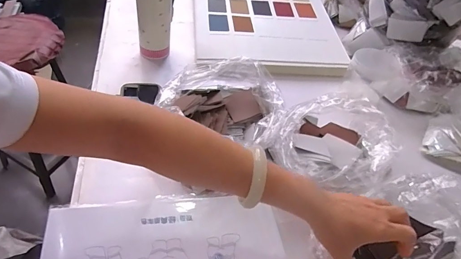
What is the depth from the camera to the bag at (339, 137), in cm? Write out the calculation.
Edge pixels: (267, 148), (395, 148)
Actual size across the view ≈ 21.0 cm
Apparent size = 395 − 267 = 128 px
Focal length ≈ 320 px
Depth = focal length × actual size / apparent size = 320 × 21.0 / 128 = 52.5 cm
